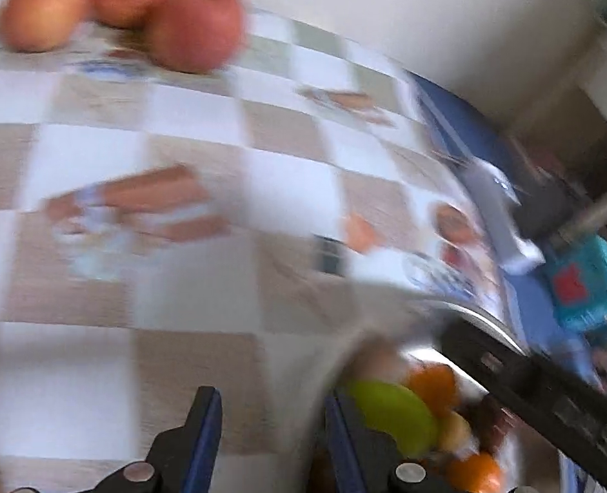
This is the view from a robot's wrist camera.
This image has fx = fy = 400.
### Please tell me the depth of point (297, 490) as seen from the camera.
Point (297, 490) sits about 0.14 m away.

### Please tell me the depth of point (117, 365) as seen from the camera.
Point (117, 365) sits about 0.16 m away.

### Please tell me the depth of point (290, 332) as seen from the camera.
Point (290, 332) sits about 0.21 m away.

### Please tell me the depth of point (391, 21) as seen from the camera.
Point (391, 21) sits about 0.44 m away.

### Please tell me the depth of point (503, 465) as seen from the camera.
Point (503, 465) sits about 0.23 m away.

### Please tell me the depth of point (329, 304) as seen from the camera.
Point (329, 304) sits about 0.23 m away.

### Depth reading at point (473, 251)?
Close to 0.32 m.

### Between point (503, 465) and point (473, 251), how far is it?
They're about 0.18 m apart.

